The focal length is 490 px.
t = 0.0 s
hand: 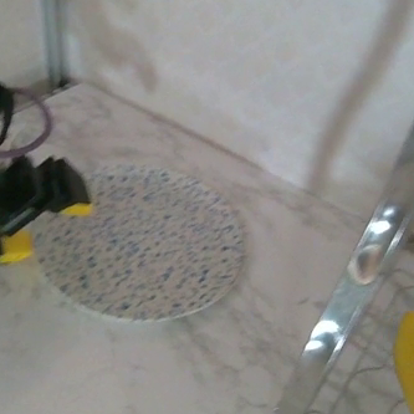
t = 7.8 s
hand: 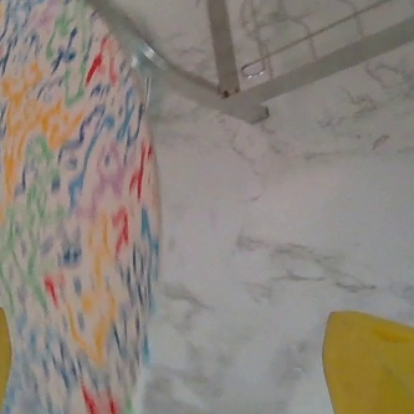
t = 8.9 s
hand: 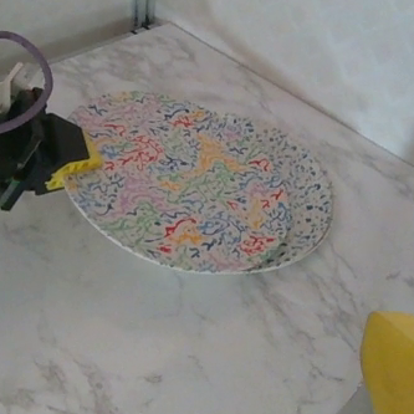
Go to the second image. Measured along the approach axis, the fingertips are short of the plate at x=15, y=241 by 3.9 inches.
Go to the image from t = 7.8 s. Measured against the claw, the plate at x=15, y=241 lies left.
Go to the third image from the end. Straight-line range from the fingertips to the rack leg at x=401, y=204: 10.1 inches.
